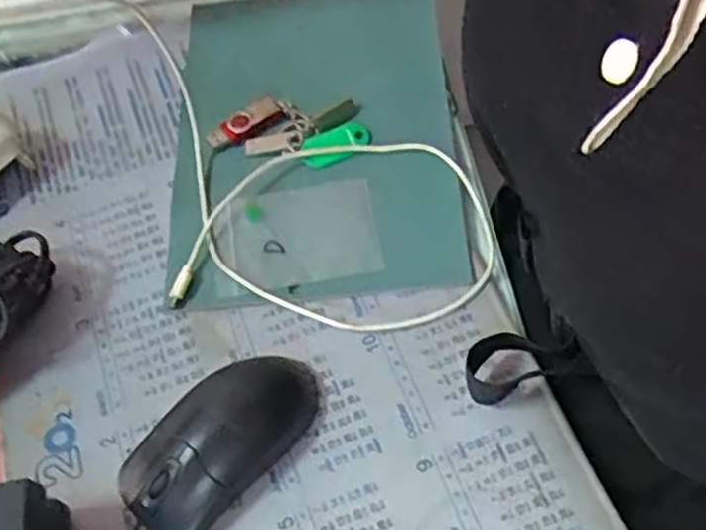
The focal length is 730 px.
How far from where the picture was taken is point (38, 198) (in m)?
0.506

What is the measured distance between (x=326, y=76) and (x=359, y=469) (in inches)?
11.14

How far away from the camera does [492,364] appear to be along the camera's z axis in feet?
1.332

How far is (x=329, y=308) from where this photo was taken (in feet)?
1.434

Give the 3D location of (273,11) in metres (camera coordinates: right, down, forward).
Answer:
(-0.060, -0.193, 0.575)

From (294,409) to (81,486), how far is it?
115 mm

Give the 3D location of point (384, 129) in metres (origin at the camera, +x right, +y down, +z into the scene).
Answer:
(0.022, -0.092, 0.502)

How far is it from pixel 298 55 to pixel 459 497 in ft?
1.101

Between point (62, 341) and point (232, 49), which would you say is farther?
point (232, 49)

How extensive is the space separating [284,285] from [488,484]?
0.553ft

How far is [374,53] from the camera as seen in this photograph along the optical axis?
0.533 meters

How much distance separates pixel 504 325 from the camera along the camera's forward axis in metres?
0.419

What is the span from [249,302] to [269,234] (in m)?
0.048

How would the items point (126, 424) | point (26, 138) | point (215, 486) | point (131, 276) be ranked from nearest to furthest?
1. point (215, 486)
2. point (126, 424)
3. point (131, 276)
4. point (26, 138)

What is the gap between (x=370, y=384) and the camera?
16.08 inches

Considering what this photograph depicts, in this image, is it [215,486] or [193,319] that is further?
[193,319]

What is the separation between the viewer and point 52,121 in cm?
54.2

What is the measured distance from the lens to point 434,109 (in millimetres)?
506

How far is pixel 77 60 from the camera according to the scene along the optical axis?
0.578 metres

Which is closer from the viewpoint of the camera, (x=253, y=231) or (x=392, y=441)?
(x=392, y=441)

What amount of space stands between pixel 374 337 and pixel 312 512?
0.104 m

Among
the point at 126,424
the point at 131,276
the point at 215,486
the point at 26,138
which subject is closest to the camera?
the point at 215,486

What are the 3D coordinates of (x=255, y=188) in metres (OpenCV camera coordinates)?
(-0.063, -0.049, 0.481)
